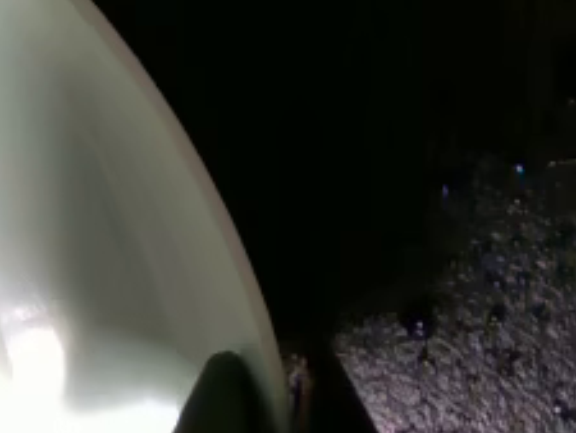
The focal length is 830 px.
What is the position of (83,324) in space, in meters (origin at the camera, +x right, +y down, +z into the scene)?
(-0.029, 0.015, 0.118)

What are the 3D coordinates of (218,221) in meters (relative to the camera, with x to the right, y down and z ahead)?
(-0.009, 0.000, 0.105)

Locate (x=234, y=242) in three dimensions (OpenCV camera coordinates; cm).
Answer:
(-0.7, 0.3, 10.4)

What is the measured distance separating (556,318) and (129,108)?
5.8cm

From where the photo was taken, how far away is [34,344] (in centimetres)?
11.9

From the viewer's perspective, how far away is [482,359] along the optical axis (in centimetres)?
10.3

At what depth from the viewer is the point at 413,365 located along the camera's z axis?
4.11 inches

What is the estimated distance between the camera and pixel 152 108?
0.104m

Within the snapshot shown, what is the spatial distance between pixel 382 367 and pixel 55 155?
5.1 centimetres

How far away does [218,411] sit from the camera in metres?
0.082

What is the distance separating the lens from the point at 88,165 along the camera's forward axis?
0.110m

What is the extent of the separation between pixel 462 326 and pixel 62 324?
0.179ft

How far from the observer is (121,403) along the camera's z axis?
120 millimetres

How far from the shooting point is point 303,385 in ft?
0.329

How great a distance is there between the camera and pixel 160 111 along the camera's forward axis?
10.4cm
